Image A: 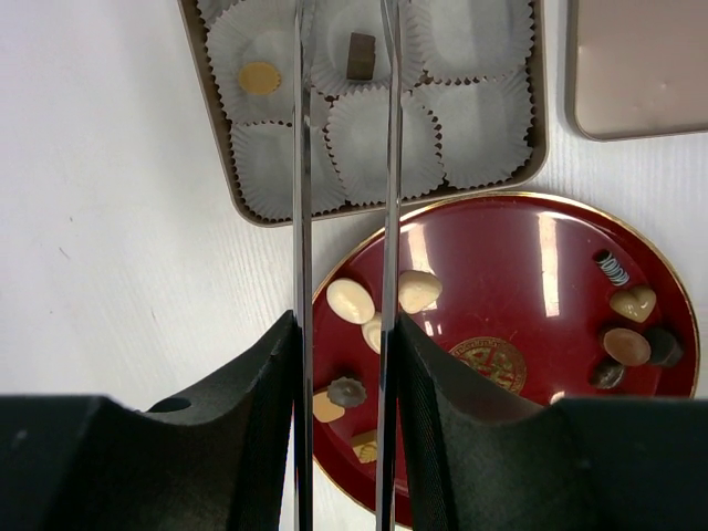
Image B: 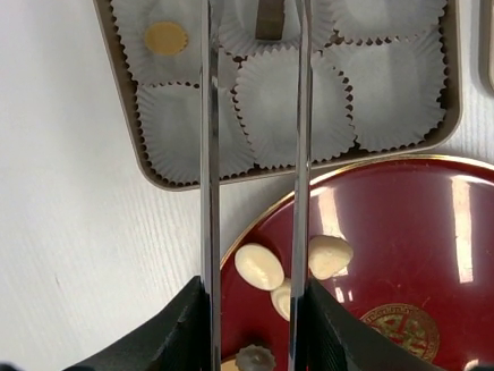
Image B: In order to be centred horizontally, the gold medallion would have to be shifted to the left.
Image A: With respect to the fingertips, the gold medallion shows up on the right side of the frame.
